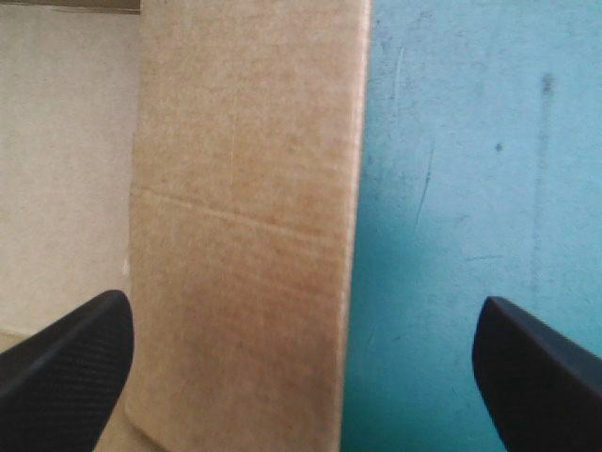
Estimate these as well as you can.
| farther one between the point at x=88, y=372 and the point at x=19, y=78 | the point at x=19, y=78 |
| the point at x=420, y=151 camera range | 236 mm |
| camera-to-point at x=546, y=410 distance | 91 mm |
| the point at x=420, y=151 to the point at x=422, y=90 straight line | 30 mm |
| the point at x=549, y=381 depth | 90 mm |
